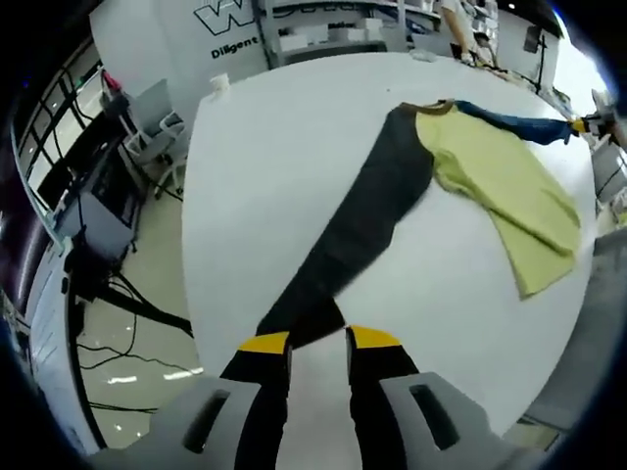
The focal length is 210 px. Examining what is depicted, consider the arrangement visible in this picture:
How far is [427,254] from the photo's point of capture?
0.183m

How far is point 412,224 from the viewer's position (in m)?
0.203

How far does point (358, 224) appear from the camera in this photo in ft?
0.650

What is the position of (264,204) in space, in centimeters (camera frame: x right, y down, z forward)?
(-6.5, -3.6, 24.7)

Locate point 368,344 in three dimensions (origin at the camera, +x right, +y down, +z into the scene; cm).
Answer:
(2.5, 5.3, 8.7)

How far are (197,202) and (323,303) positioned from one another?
9.35 inches

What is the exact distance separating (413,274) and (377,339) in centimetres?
10.5

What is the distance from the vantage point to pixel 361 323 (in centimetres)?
16.1

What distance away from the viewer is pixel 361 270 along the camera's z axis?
0.186 meters

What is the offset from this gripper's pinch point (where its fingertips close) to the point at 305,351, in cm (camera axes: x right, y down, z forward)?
(-0.7, 4.8, 3.0)

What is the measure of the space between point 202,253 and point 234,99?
54.9 centimetres

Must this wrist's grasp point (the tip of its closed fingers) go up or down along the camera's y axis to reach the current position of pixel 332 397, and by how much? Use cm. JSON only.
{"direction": "down", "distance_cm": 8.1}

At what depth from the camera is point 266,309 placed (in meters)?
0.178

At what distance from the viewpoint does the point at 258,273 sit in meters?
0.199

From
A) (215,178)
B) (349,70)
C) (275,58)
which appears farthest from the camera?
(275,58)

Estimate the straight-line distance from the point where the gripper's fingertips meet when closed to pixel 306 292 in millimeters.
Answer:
40

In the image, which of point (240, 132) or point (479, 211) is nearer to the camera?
point (479, 211)

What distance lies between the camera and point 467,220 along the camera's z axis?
0.635 ft

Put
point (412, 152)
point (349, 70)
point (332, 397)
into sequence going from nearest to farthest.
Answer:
1. point (332, 397)
2. point (412, 152)
3. point (349, 70)

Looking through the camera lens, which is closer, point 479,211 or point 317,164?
point 479,211

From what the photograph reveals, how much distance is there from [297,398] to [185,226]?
252 millimetres

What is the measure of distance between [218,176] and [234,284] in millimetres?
187

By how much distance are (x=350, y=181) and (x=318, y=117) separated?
0.191 meters

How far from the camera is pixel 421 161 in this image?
0.735 ft

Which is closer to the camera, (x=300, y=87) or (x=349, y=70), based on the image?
(x=300, y=87)

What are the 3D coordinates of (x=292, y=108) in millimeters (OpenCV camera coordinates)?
(-54, -272, 389)

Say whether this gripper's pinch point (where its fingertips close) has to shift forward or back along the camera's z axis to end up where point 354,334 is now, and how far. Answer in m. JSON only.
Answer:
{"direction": "back", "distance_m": 0.028}
